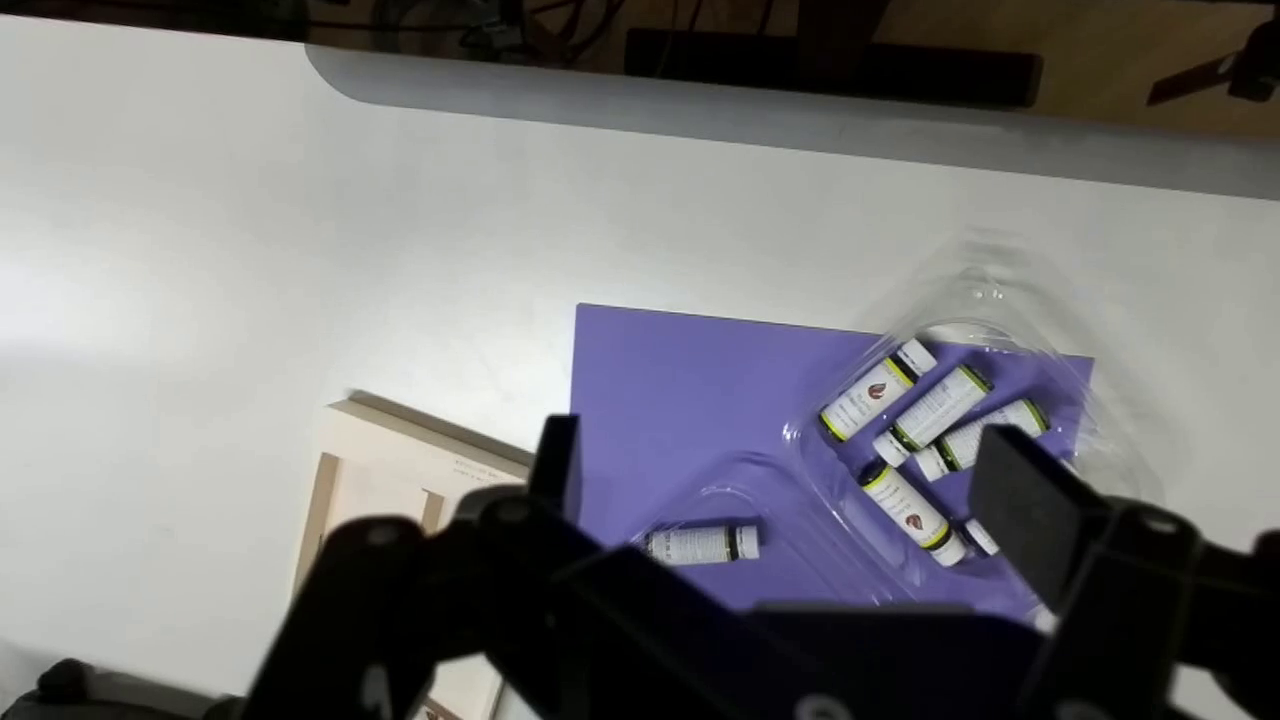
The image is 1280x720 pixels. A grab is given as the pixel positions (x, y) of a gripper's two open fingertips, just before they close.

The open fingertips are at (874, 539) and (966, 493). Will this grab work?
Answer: Yes

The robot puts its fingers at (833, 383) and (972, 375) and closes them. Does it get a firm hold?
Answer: No

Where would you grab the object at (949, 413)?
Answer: [[836, 462], [971, 460]]

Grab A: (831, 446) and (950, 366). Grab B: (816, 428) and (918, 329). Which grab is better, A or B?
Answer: B

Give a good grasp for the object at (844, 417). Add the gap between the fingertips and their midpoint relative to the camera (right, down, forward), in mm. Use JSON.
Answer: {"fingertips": [[815, 425], [932, 343]], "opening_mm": 90, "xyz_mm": [148, 14, 473]}

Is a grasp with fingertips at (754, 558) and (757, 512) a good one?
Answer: Yes

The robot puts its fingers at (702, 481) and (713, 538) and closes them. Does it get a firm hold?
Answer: No

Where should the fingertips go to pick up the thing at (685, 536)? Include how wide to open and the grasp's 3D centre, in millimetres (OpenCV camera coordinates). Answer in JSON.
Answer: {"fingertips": [[701, 510], [710, 565]], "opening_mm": 42, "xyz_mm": [44, 123, 516]}

